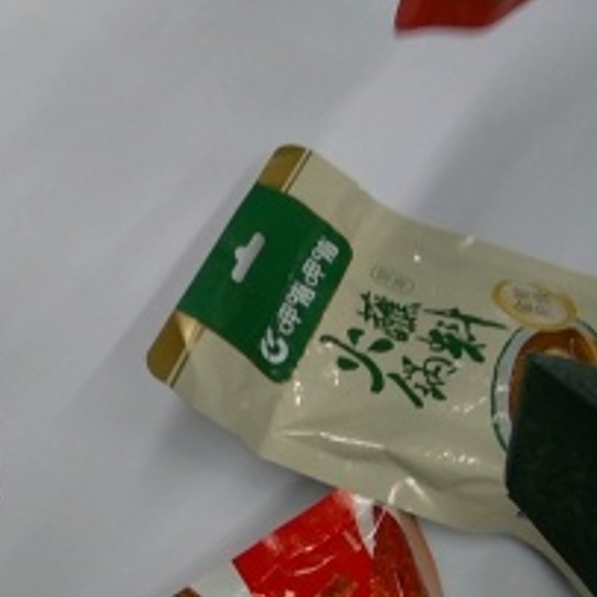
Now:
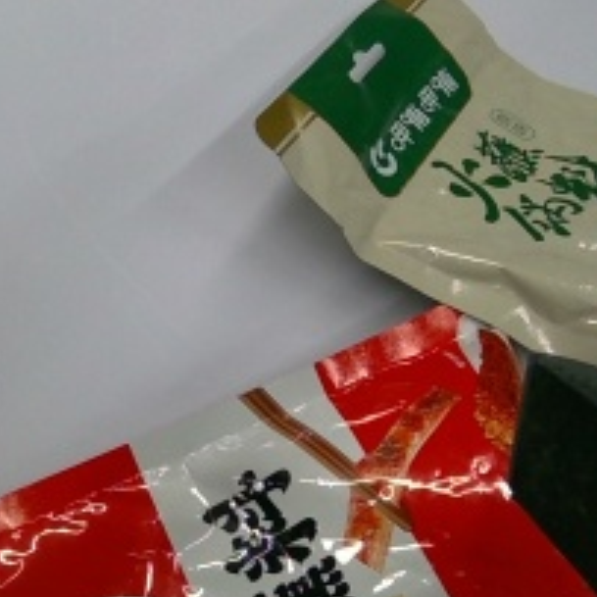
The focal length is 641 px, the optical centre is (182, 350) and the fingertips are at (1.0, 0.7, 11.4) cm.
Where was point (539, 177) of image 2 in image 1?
[418, 335]
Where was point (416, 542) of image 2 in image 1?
out of view
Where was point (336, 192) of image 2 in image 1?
[230, 399]
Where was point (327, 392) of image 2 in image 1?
[247, 585]
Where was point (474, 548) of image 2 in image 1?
out of view
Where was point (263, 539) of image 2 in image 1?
out of view
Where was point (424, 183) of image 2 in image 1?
[314, 362]
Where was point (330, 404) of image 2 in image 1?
out of view
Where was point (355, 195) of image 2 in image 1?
[248, 395]
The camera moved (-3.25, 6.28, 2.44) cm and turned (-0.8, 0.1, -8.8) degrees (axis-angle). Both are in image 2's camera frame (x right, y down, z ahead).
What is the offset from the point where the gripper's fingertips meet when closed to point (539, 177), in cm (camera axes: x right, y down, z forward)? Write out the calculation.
Match in image 1: (418, 335)
Lens distortion: small
Corrected for the turn = (418, 335) rotated by (0.8, -0.1, 8.8) degrees = (417, 362)
Shift in y = 362 - 177 = 185 px
Pixels from centre = 362 - 350 = 12 px
Depth = (focal length * move down - pixels from centre * move ahead) / shift = (641 * 6.28 - 12 * 2.44) / 185 = (4025.48 - 29.28) / 185 = 3996.2 / 185 = 21.6 cm
Right of the camera = (x - centre x) * depth / focal length = (539 - 182) * 21.6 / 641 = 12.0 cm
Down from the camera = (y - centre y) * depth / focal length = (177 - 350) * 21.6 / 641 = -5.8 cm
From the fingertips = (right, down, depth) - fingertips = (12.0, -5.8, 21.6) - (1.0, 0.7, 11.4) = (11.0, -6.5, 10.2) cm
Would the fingertips close on that exact spot? no
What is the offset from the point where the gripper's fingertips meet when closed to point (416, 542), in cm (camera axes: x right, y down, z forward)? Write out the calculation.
Match in image 1: out of view, so can't triangulate
Estimated depth: about 15.9 cm
Right of the camera = (x - centre x) * depth / focal length = (416 - 182) * 15.9 / 641 = 5.8 cm
Down from the camera = (y - centre y) * depth / focal length = (542 - 350) * 15.9 / 641 = 4.8 cm
From the fingertips = (right, down, depth) - fingertips = (5.8, 4.8, 15.9) - (1.0, 0.7, 11.4) = (4.8, 4.1, 4.5) cm
Would the fingertips close on that exact spot? no
